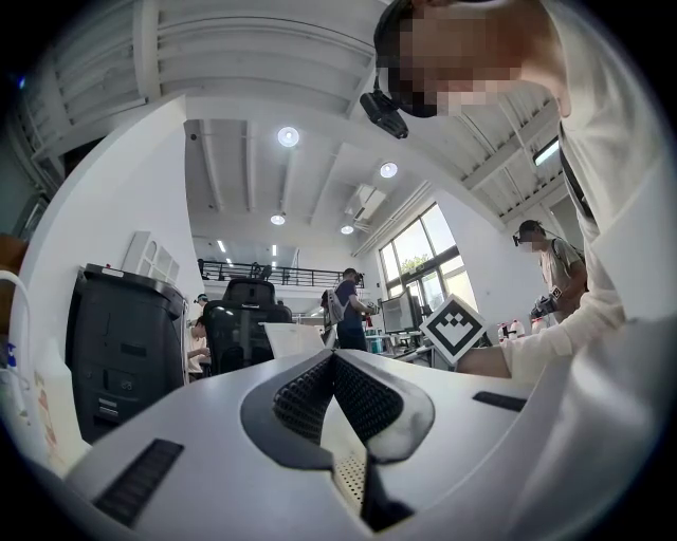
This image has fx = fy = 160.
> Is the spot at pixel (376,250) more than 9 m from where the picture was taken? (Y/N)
N
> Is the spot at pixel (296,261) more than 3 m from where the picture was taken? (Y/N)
Y
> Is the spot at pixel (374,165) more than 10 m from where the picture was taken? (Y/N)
N
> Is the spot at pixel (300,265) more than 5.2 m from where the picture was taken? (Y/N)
Y
